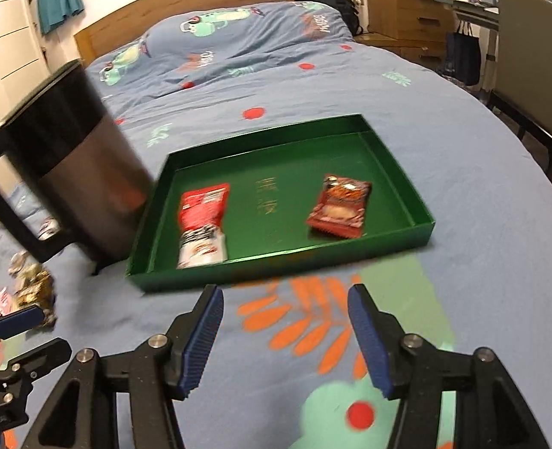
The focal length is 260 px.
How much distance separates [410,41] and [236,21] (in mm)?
1067

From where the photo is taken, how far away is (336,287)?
0.709 feet

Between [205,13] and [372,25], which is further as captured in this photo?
[372,25]

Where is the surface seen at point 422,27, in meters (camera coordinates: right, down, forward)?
(0.895, -1.217, 1.093)

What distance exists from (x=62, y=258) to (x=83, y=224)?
14.4 cm

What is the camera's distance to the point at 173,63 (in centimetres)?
92.9

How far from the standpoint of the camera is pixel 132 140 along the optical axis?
496 millimetres

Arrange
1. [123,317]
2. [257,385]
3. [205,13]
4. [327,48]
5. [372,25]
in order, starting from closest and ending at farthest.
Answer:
[257,385], [123,317], [327,48], [205,13], [372,25]

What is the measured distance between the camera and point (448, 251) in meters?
0.213

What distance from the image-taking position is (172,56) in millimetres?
927

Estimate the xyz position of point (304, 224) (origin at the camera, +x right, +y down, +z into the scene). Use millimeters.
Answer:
(29, 0, 275)

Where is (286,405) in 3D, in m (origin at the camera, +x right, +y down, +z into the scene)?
(0.007, 0.132, 0.159)

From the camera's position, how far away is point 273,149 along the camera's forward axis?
0.375 meters

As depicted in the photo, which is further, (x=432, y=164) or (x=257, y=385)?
(x=432, y=164)

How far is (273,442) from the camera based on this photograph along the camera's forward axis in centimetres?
14.1

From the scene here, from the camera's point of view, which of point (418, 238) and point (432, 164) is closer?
point (418, 238)

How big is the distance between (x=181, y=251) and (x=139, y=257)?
1.92 inches

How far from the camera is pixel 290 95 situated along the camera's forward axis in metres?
0.499

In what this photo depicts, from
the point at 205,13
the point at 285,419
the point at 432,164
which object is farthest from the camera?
the point at 205,13

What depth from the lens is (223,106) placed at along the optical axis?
51.9cm

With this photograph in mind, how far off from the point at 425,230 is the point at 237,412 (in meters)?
0.220

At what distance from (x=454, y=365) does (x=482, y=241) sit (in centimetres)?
21.7

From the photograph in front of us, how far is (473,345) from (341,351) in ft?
0.371
